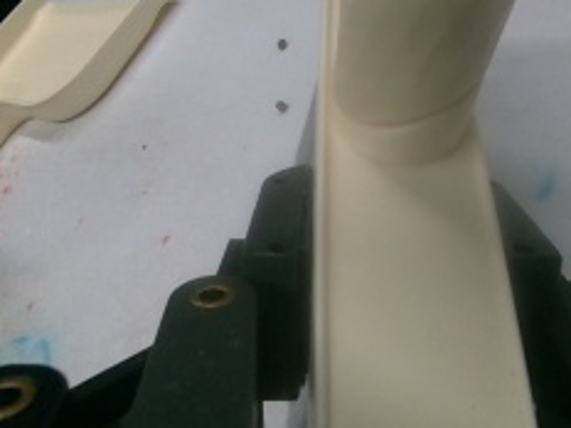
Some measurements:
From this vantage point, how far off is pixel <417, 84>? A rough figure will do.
Around 3 in.
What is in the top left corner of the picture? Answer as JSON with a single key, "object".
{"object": "part of a cream-coloured, shallow piece with a raised, curved rim"}
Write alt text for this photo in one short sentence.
A dark gripper with brass-coloured fittings closes around a cream plastic-looking object above a marked white surface.
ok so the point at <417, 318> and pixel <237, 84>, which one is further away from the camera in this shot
Pixel <237, 84>.
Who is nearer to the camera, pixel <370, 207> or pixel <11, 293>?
Pixel <370, 207>.
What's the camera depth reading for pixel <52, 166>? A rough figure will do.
Around 12 in.
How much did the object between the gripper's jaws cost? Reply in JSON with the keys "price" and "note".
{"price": null, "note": "The photo doesn't show what it cost."}
